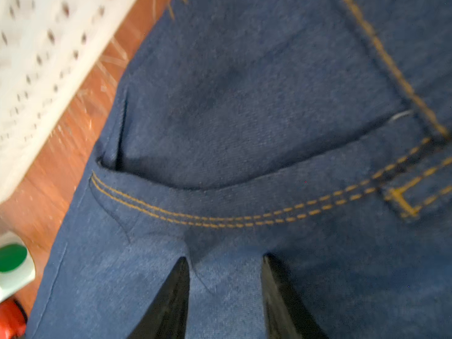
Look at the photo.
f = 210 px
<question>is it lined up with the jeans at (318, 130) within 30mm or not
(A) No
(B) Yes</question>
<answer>A</answer>
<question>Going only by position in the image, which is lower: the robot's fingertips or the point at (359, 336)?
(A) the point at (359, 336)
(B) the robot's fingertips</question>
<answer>A</answer>
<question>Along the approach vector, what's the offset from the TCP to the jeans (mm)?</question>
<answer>9mm</answer>
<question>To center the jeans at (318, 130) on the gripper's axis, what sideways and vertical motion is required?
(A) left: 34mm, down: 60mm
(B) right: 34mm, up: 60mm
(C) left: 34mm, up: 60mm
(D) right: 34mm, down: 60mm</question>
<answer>B</answer>
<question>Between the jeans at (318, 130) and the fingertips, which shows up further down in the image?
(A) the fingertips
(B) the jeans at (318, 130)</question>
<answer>A</answer>
